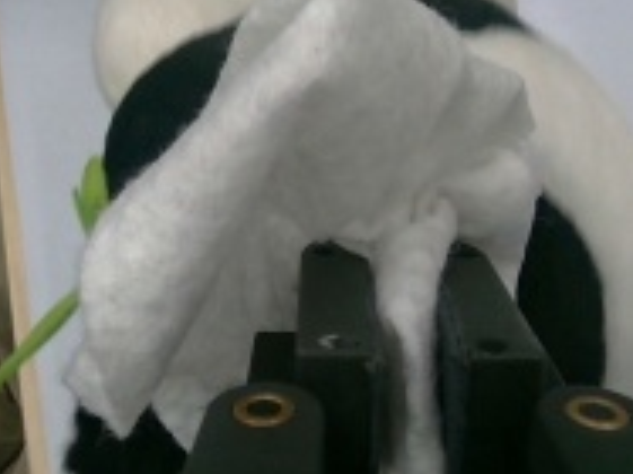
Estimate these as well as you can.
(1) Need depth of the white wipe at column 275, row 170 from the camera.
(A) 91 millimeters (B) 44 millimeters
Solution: A
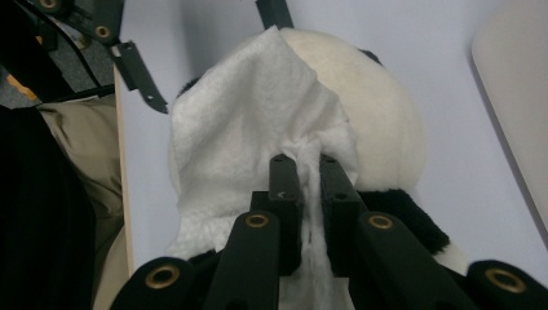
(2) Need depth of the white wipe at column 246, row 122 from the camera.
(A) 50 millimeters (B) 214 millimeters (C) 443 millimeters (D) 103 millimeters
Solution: D
